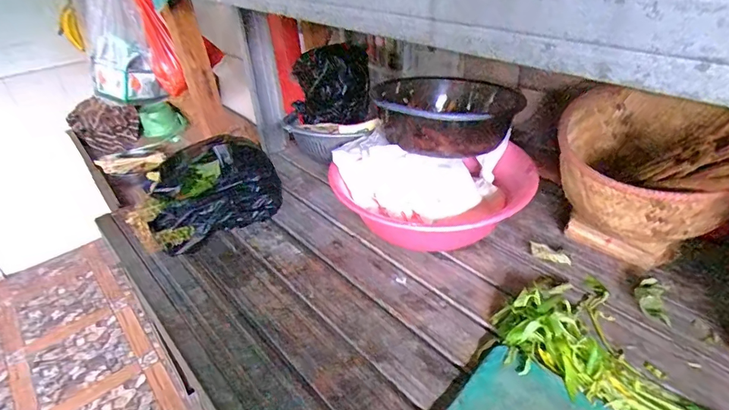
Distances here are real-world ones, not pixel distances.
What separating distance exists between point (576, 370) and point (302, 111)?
831 mm

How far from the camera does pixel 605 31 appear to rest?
0.257m

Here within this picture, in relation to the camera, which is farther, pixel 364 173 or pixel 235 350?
pixel 364 173

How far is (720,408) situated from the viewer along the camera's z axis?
1.649 feet

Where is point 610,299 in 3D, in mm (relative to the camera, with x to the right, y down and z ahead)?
(369, 142, 632)

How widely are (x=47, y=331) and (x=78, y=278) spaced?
27.5cm

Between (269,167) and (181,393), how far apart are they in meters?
1.170

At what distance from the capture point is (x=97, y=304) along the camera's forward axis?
187.3cm

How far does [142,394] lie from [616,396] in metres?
1.592

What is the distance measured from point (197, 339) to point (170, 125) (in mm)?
1573

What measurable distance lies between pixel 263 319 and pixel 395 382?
219 millimetres

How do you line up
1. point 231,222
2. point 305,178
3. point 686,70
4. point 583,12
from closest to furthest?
point 686,70, point 583,12, point 231,222, point 305,178

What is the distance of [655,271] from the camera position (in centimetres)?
68.0

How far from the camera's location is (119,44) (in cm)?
108.2

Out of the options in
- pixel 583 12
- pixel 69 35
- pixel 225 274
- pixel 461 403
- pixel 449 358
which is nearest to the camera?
pixel 583 12

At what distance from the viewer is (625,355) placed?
0.557 metres

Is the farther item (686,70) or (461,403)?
(461,403)

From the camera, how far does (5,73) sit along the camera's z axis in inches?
64.39

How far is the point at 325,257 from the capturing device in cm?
74.8

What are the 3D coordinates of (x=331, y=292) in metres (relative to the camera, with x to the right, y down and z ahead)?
(-0.053, 0.139, 0.676)

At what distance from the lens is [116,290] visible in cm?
193.7

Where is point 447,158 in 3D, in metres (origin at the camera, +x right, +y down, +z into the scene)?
(0.157, -0.087, 0.801)

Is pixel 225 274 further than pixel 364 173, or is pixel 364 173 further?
pixel 364 173
